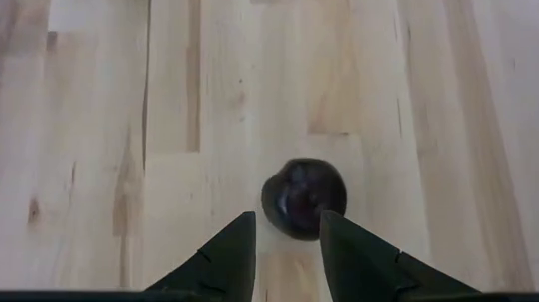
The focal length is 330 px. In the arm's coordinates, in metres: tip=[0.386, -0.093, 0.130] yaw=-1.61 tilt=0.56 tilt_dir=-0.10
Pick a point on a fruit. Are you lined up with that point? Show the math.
Fruit: at (304, 197)
Spot straight below the gripper: (270, 228)
Gap right in the picture ~ 0.020 m
Gap up in the picture ~ 0.019 m
Picture right, in the arm's axes = (cos(yaw), sin(yaw)) = (cos(-1.61), sin(-1.61)) = (-0.039, -0.999)
Picture up, in the arm's axes = (-sin(yaw), cos(yaw)) = (0.999, -0.039)
Move = gap right * picture right + gap up * picture up = 0.020 * (-0.039, -0.999) + 0.019 * (0.999, -0.039) = (0.018, -0.021) m
New position = tip + move = (0.386, -0.093) + (0.018, -0.021) = (0.404, -0.114) m
Length of the move = sqrt(0.018**2 + (-0.021)**2) = 0.028 m
Lined up (within 0.02 m)? 0.028 >= 0.02, so no
